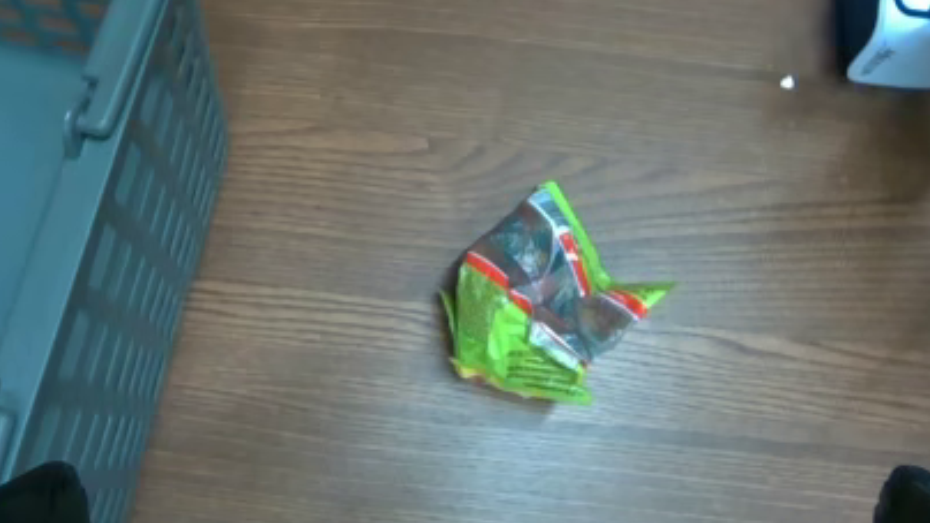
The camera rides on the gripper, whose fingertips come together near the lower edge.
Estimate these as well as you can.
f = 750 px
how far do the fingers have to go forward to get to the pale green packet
13.6 inches.
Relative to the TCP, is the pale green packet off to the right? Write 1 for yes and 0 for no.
1
